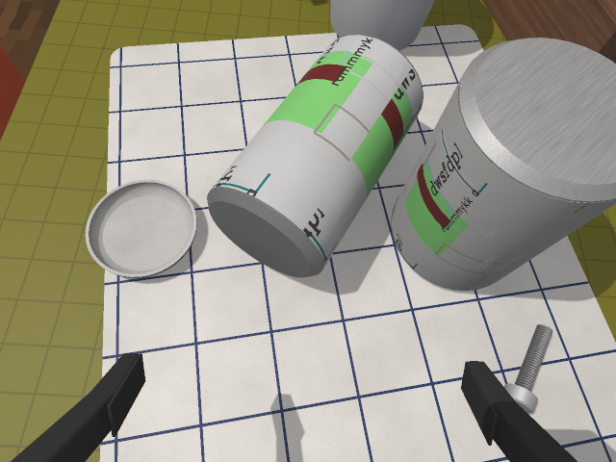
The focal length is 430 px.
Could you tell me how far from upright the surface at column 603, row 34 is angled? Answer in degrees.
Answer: 0 deg.
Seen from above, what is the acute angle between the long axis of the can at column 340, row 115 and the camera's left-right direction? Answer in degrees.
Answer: 59 deg.
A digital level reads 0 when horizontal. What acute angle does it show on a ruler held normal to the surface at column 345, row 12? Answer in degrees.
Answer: 5 deg.
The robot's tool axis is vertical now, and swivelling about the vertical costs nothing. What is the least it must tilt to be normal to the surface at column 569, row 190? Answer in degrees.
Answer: 45 deg.
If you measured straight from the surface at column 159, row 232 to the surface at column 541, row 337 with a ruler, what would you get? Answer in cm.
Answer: 21 centimetres.
